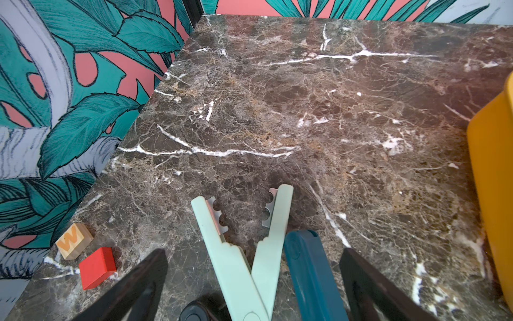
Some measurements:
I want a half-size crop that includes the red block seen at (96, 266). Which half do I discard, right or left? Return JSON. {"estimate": "right"}
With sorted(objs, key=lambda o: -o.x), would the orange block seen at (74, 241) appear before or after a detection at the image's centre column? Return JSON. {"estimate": "after"}
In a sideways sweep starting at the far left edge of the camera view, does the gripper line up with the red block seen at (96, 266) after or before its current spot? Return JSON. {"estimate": "before"}
